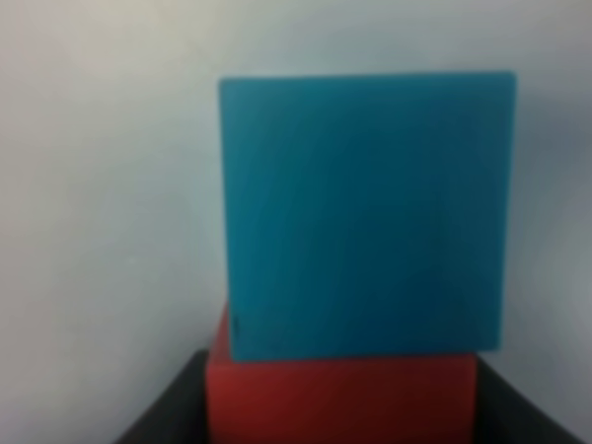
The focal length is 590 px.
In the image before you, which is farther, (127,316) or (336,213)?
(127,316)

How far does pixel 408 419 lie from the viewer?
0.322ft

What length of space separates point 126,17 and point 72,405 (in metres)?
0.070

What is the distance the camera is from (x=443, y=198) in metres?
0.090

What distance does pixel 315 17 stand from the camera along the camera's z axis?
0.380ft

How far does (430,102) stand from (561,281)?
0.227ft

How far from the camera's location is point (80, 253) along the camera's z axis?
0.122 meters

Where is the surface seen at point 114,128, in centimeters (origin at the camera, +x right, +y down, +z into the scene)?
(-3.5, -1.8, 11.7)

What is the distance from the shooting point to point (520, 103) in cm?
12.3

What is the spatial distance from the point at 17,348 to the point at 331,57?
0.288 feet

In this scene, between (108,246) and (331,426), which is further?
(108,246)

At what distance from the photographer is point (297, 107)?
0.276 ft

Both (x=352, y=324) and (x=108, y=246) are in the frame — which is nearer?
(x=352, y=324)

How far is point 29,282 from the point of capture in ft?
0.401

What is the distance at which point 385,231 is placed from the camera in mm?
89

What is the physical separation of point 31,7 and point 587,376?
0.383 ft

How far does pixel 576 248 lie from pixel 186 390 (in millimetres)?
89

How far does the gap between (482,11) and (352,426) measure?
0.083 metres

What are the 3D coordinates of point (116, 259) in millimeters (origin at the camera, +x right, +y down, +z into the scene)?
(-37, 8, 123)

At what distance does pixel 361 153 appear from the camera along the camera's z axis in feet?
0.282

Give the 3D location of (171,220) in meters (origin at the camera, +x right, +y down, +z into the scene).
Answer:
(-0.026, 0.000, 0.122)
